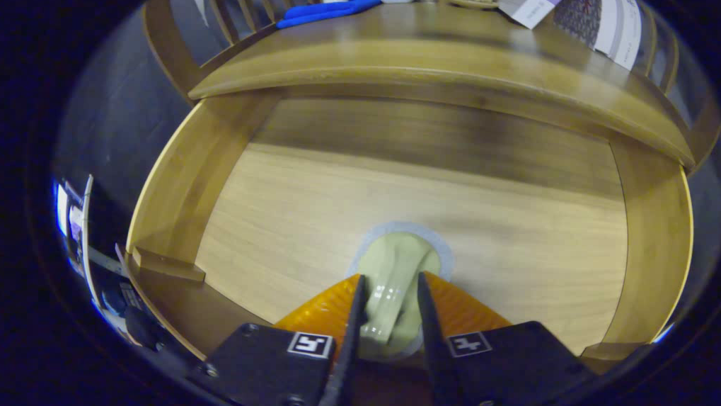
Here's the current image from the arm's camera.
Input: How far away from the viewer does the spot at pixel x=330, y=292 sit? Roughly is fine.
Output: 0.12 m
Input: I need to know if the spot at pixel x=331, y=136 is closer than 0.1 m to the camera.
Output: nope
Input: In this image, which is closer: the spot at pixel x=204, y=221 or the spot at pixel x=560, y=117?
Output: the spot at pixel x=560, y=117
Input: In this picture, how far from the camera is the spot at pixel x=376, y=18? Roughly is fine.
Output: 0.17 m
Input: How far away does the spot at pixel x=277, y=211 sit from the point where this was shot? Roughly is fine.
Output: 0.23 m
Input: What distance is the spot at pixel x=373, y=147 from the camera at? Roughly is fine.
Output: 0.23 m
